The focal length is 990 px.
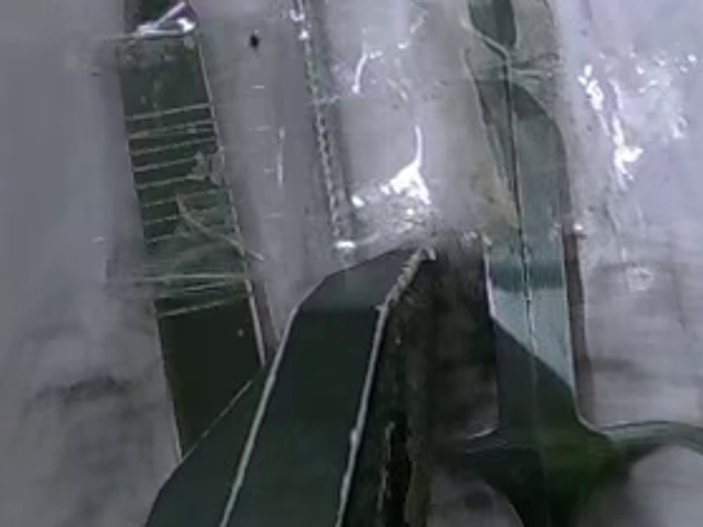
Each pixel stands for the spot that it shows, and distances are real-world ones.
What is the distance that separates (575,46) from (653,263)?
0.028 m

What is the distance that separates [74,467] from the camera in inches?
4.17

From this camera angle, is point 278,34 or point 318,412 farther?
point 278,34

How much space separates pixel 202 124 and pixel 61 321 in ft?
0.085

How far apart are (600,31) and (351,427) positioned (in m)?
0.067

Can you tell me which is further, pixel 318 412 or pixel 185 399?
pixel 185 399

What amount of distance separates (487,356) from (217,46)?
0.048 metres

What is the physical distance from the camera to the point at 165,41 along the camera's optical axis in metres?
0.118

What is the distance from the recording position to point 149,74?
0.386ft

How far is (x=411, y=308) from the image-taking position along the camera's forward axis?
9.1 cm

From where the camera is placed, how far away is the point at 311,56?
0.377 ft

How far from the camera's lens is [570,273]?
10.5 centimetres

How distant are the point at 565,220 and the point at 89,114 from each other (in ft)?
0.182

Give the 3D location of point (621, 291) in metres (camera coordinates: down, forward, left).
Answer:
(0.003, 0.104, -0.029)

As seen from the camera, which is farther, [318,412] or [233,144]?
[233,144]

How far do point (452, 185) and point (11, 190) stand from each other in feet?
0.159

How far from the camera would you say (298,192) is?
4.37 inches

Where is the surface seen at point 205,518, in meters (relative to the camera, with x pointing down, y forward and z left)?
(0.016, 0.065, 0.009)

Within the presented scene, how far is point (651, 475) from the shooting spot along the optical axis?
0.326 feet

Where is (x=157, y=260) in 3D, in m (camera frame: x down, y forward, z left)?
(0.000, 0.111, 0.021)

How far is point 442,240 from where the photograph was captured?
10.8 centimetres
